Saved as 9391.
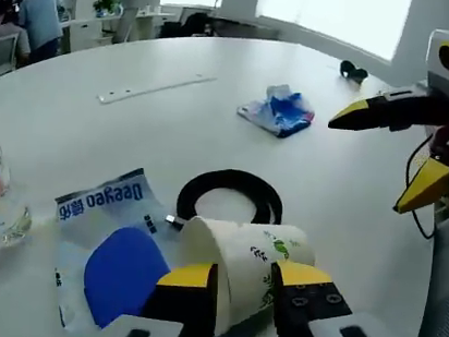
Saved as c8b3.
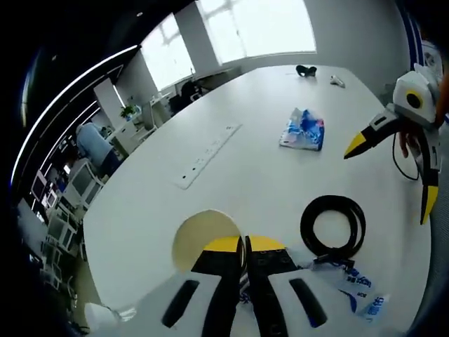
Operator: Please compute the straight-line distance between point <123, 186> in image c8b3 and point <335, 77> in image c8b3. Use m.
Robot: 1.182 meters.
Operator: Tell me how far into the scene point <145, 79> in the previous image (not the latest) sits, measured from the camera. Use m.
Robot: 0.494 meters.
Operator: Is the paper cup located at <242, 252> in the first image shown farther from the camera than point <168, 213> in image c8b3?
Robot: No.
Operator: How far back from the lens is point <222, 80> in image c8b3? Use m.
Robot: 2.112 meters.
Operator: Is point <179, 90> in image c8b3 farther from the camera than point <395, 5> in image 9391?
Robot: Yes.
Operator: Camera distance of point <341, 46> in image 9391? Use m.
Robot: 1.906 meters.
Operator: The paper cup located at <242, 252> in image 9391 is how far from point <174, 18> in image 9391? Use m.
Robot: 3.497 meters.
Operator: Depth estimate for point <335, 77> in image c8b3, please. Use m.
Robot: 0.581 meters.
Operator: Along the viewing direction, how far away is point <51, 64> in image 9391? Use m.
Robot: 0.567 meters.
